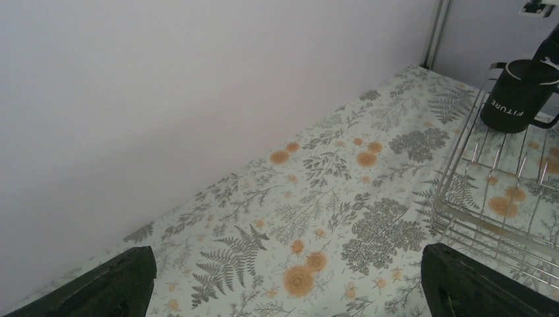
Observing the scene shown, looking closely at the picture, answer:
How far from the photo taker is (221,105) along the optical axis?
497 millimetres

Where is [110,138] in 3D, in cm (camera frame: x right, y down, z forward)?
(-24.8, -2.8, 41.3)

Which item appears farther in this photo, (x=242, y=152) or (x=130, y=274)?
(x=242, y=152)

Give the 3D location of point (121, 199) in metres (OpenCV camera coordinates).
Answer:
(-0.269, 0.070, 0.479)

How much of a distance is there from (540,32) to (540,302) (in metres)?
0.79

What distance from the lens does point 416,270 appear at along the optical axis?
1.376 feet

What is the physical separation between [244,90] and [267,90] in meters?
0.05

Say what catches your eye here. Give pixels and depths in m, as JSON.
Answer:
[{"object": "black mug", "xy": [517, 96], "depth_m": 0.494}]

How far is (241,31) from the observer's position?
44.4 cm

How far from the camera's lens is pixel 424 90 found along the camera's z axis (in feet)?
2.35

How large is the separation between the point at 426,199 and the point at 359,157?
14.9cm

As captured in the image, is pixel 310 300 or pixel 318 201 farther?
pixel 318 201

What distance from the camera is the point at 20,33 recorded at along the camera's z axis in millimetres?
299

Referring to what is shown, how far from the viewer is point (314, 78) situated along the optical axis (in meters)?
0.60

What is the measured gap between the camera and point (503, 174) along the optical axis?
0.52m

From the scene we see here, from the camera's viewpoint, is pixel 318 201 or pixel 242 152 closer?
pixel 318 201

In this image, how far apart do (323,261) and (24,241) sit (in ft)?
1.47

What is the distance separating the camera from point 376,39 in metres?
0.65
